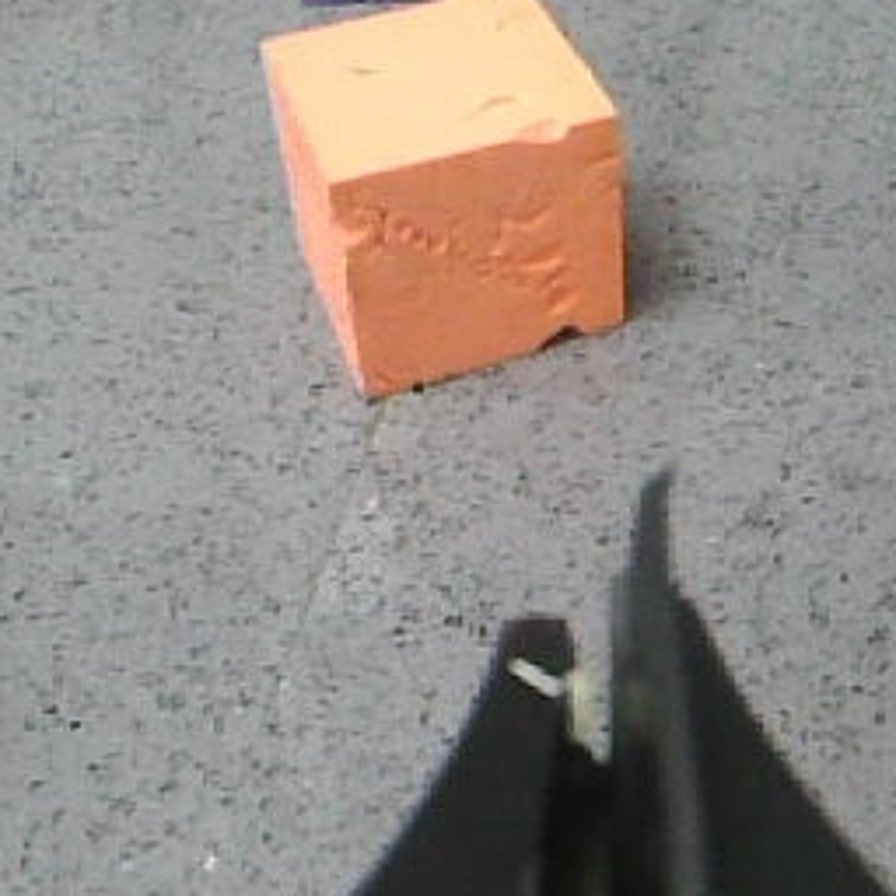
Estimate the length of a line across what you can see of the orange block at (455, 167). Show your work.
True size: about 8.1 cm
Opposite edges: (419, 8), (500, 359)
Size in pixels = sqrt((500 - 419)^2 + (359 - 8)^2) = 360 px
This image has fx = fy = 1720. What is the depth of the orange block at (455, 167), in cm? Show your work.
Distance from the camera = focal length * true size / size in pixels = 1720 * 8.1 / 360 = 38.7 cm
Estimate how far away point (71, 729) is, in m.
0.31
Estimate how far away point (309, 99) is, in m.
0.36
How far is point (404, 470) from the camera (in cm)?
36.1
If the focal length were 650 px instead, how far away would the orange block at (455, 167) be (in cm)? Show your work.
Distance from the camera = focal length * true size / size in pixels = 650 * 8.1 / 360 = 14.6 cm
